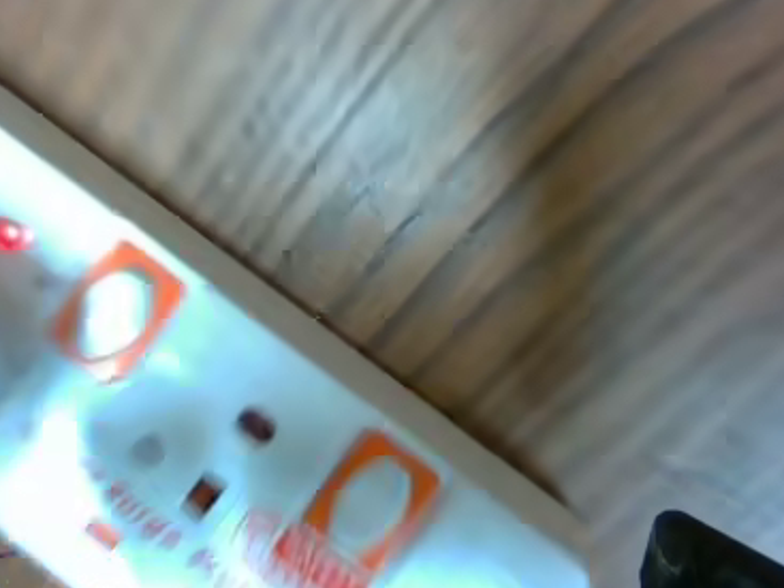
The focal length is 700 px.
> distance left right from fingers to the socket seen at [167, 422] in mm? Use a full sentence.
I need to move sideways to line up with the socket seen at [167, 422], and the move is 25 mm to the left.
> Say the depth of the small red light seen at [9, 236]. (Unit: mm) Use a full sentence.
From where the picture was taken, the small red light seen at [9, 236] is about 119 mm away.
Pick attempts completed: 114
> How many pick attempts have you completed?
I have completed 114 pick attempts.
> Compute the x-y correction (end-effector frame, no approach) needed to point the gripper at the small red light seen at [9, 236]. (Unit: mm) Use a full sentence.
Aligning the claw with the small red light seen at [9, 236] in the end effector's frame takes 52 mm to the left and 30 mm up.
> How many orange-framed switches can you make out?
Two orange-framed switches.
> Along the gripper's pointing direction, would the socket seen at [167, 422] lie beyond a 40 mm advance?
No
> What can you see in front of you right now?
I see a blurry close-up of a white power strip with orange-framed switches lying on a wood-grain surface, with something black at the lower right edge.
